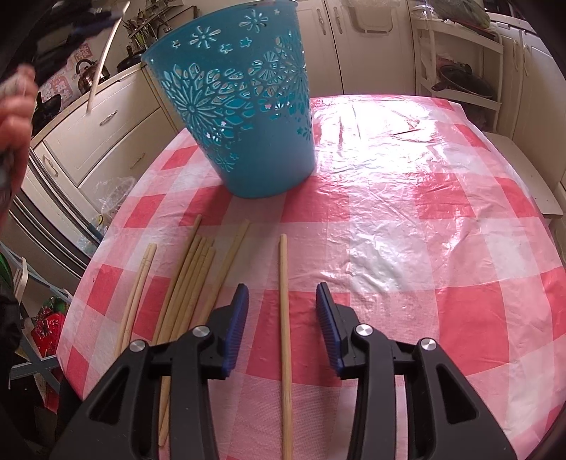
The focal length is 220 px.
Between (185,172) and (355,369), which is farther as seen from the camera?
(185,172)

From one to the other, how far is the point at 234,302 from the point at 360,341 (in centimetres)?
6.4

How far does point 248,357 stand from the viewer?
114 mm

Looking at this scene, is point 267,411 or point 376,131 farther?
point 376,131

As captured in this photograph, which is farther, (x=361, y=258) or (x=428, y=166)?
(x=428, y=166)

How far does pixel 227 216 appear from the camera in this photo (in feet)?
0.63

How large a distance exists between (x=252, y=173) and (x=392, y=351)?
0.16m

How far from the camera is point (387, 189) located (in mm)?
165

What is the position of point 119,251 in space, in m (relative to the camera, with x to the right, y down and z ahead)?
(-0.196, 0.016, 0.207)

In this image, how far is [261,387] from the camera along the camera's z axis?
0.10 metres

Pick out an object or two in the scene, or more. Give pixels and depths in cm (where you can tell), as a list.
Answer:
- white rack (460, 63)
- pink checked tablecloth (406, 219): 14.3 cm
- single chopstick (283, 318): 12.3 cm
- basket (244, 105): 12.2 cm

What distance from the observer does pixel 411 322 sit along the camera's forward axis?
0.10 metres

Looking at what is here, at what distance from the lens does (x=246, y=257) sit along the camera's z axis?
6.31 inches

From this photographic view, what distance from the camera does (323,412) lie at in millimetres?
85

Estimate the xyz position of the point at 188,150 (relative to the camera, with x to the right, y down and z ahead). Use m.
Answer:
(-0.153, -0.141, 0.309)

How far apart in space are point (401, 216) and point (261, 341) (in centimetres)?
13.1

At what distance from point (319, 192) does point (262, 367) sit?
0.14 meters

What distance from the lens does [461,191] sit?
14.1 cm
